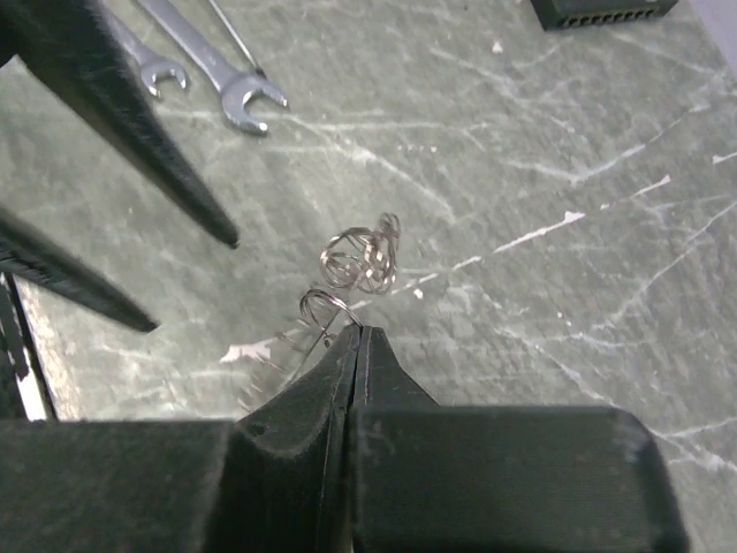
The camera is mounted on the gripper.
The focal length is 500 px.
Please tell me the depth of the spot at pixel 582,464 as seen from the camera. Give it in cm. Around 3.1 cm.
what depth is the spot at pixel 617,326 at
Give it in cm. Roughly 41.5 cm from the viewpoint.
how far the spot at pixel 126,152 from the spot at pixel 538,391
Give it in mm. Approximately 347 mm.
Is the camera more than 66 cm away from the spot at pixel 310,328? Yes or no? No
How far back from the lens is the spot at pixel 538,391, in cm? Depth: 38.5 cm.
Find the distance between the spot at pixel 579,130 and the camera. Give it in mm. Roughly 463 mm.
